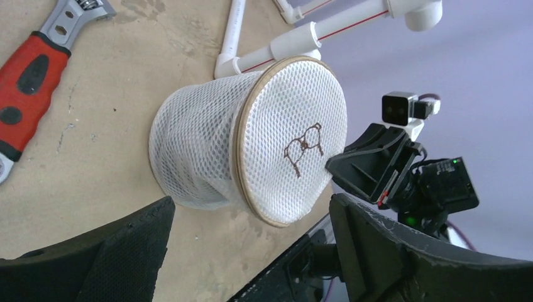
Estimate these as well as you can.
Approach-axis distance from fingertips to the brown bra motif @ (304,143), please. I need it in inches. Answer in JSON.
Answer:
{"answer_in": 4.1}
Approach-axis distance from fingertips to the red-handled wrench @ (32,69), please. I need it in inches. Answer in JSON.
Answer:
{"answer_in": 4.4}
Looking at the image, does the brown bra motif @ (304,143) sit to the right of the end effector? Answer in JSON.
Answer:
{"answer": true}
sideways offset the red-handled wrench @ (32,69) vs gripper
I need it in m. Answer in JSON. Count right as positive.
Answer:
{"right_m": -0.183}
